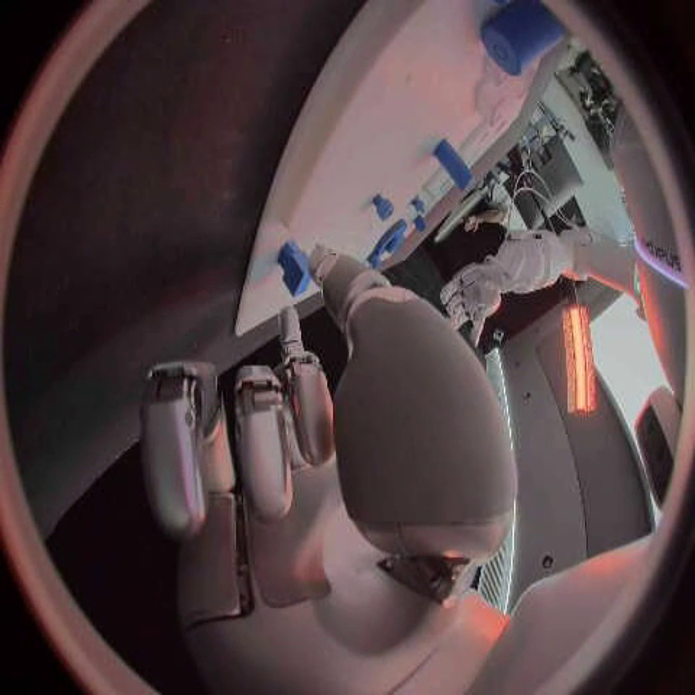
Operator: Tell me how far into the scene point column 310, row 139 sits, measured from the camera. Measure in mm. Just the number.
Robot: 65
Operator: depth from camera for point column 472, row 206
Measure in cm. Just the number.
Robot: 119.3
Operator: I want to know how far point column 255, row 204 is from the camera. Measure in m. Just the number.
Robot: 0.087
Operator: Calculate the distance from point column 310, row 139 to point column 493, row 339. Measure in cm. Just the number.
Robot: 342.8
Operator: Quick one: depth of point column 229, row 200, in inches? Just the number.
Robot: 2.9
